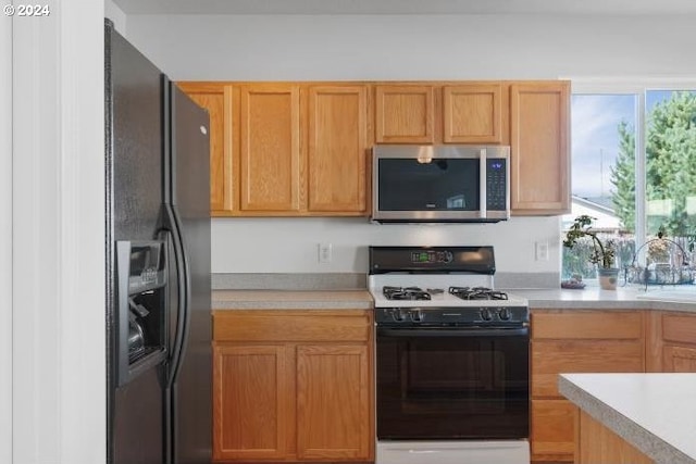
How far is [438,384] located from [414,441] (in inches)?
12.2

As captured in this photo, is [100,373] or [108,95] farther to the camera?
[108,95]

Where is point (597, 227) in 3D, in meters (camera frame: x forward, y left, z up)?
(3.30, -1.62, 0.03)

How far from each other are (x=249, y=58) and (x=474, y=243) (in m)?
1.83

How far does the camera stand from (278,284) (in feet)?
10.4

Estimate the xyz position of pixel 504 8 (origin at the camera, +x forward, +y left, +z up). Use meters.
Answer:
(3.09, -0.95, 1.36)

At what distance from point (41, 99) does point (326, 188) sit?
2214 millimetres

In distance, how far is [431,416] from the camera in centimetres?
251

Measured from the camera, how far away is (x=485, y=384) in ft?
8.23

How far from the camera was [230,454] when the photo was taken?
258 cm

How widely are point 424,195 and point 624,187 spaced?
1.46m

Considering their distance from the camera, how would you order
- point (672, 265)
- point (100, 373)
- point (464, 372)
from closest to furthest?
point (100, 373), point (464, 372), point (672, 265)

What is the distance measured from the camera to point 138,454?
1264 mm

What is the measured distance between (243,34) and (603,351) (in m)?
2.74

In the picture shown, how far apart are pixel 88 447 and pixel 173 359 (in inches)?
28.1

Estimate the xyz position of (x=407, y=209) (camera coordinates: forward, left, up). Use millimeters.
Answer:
(2824, -329, 127)

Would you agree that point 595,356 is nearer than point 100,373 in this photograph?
No

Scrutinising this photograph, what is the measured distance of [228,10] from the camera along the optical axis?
3105mm

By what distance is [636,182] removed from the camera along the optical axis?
10.8 feet

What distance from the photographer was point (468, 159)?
2807 millimetres

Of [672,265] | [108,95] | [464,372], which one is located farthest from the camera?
[672,265]

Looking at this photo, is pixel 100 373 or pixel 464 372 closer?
pixel 100 373

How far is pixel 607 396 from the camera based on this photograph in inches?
39.0
